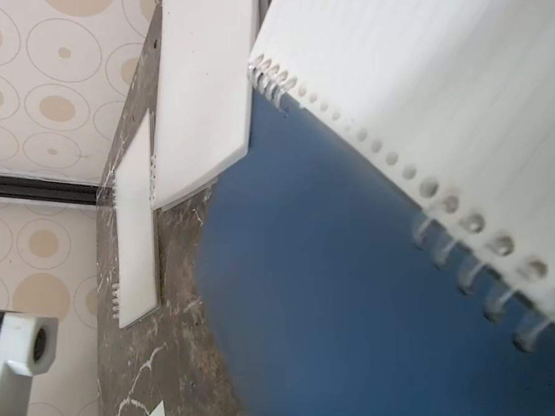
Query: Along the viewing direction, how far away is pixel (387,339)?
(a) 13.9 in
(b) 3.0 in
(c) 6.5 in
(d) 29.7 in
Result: c
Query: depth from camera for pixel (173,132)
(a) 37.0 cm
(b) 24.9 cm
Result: a
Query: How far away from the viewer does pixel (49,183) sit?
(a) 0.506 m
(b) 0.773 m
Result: b
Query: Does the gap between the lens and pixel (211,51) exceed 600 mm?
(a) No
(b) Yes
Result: a
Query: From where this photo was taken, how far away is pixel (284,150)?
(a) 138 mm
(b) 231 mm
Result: b
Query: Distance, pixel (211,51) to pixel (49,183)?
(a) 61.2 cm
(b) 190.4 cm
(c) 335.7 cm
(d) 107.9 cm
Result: a
